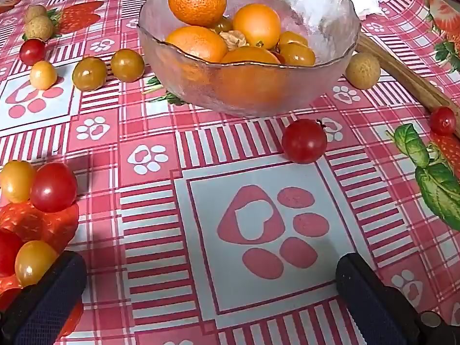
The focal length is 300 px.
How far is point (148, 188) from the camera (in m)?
0.134
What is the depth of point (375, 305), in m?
0.073
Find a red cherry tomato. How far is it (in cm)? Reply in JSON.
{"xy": [303, 141], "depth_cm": 13.2}
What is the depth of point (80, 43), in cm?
21.5
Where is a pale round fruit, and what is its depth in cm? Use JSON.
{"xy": [363, 71], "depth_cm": 16.7}
